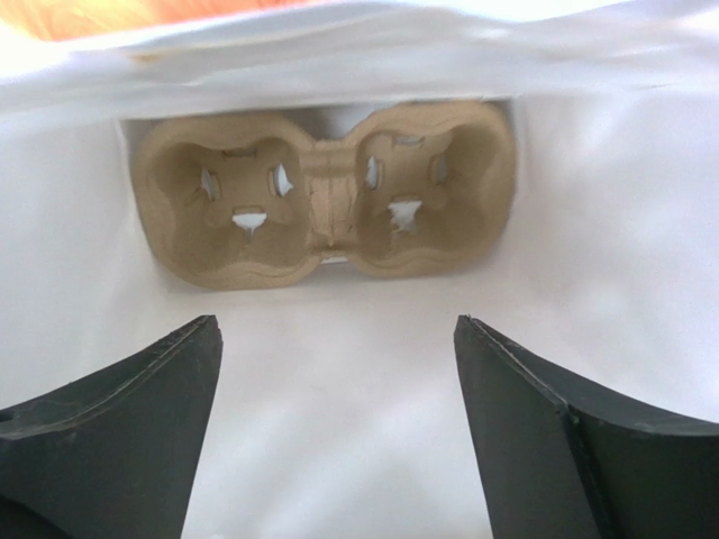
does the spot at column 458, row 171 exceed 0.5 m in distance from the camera no
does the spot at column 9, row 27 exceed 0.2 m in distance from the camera yes
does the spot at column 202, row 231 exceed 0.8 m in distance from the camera no
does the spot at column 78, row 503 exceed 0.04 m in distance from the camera yes
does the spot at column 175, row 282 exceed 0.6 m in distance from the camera no
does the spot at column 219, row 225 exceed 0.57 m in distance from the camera no
